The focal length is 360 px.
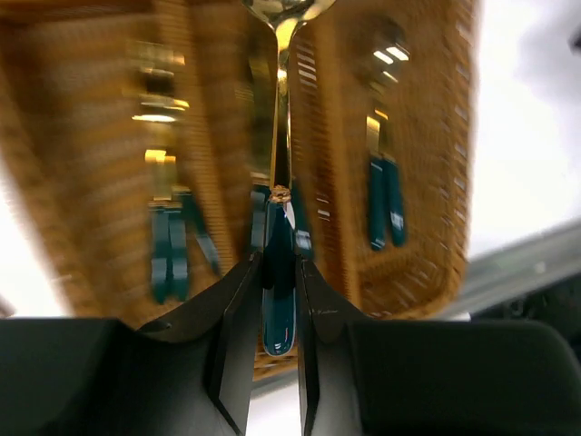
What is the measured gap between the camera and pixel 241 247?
28.4 cm

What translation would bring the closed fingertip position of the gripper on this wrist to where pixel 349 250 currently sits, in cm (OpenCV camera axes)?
(5.3, 0.6, 13.1)

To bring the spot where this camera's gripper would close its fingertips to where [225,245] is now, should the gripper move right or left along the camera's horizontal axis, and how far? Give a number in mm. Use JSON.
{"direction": "left", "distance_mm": 40}

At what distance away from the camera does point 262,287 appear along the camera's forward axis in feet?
0.46

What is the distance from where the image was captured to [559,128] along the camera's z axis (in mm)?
358

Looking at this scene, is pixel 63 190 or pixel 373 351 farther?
pixel 63 190

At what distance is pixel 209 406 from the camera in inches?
2.55

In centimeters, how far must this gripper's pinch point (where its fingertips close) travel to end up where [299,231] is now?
14.4

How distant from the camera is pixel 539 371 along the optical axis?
3.1cm

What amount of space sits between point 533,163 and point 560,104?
2.33 inches

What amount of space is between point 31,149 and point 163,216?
0.289 ft

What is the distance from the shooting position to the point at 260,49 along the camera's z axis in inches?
9.58

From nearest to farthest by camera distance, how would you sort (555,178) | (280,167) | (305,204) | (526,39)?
1. (280,167)
2. (305,204)
3. (526,39)
4. (555,178)

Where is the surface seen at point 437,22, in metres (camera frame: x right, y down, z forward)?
(0.099, -0.134, 0.237)

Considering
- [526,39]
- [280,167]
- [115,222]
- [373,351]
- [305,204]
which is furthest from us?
[526,39]

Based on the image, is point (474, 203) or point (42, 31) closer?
point (42, 31)

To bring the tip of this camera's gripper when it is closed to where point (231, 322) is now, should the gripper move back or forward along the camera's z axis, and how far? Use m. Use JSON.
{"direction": "back", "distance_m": 0.071}

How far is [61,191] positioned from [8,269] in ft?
0.28

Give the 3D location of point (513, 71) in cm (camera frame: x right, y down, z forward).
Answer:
(20.2, -13.6, 32.0)

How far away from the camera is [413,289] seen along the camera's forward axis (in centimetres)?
32.4

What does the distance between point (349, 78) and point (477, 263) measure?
0.26 metres

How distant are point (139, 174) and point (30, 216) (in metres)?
0.07

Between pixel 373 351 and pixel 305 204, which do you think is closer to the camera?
pixel 373 351

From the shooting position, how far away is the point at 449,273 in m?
0.30

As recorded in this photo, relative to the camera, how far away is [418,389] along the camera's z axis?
0.099ft

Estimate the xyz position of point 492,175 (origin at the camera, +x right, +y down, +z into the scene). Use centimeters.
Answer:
(20.2, -4.6, 35.5)

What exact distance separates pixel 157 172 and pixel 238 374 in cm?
19.5
